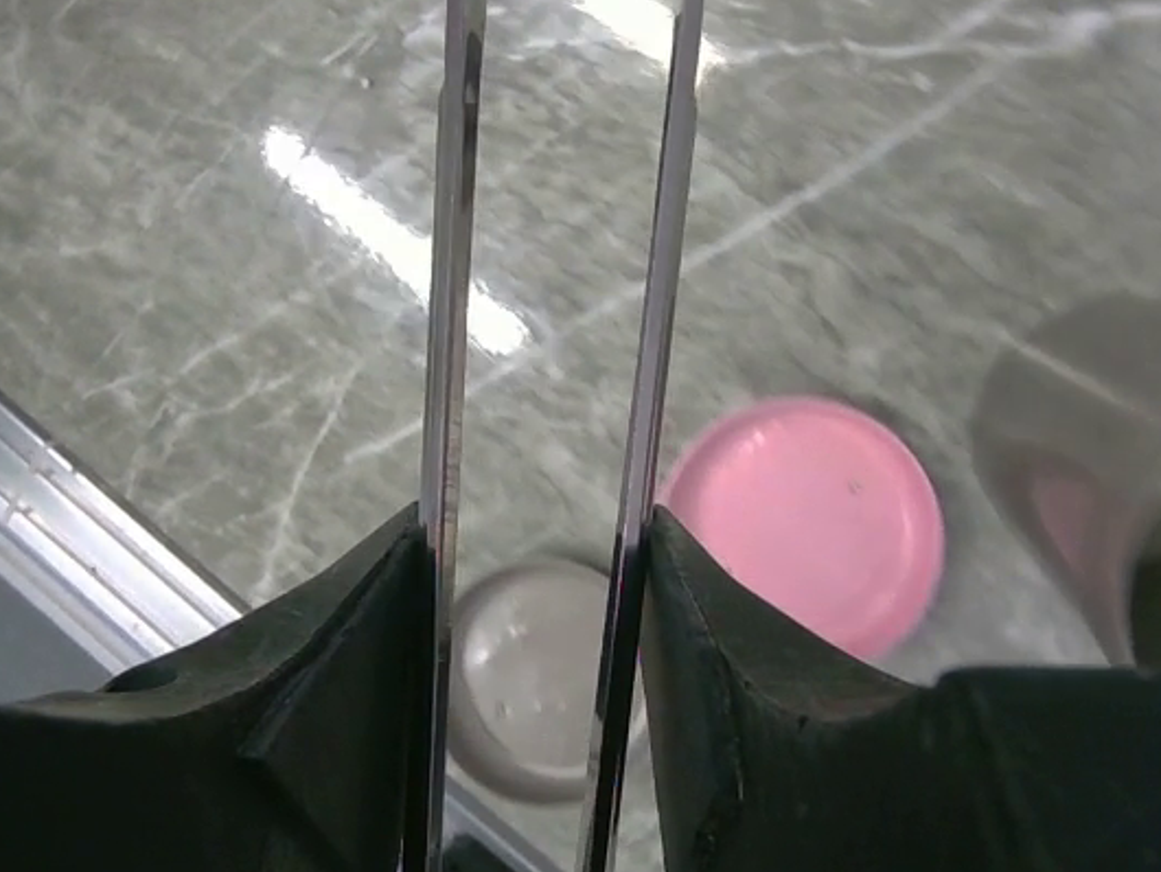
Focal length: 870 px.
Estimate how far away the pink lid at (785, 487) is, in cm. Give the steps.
Physical span ≈ 11.1 cm
Opposite edges: (703, 432), (936, 587)
Span in pixels = √((936 - 703)² + (587 - 432)²) = 280 px
Distance = focal length × physical span / span in pixels = 870 × 11.1 / 280 = 34.5 cm
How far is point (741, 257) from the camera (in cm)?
35.6
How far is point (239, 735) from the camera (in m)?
0.061
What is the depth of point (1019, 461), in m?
0.329
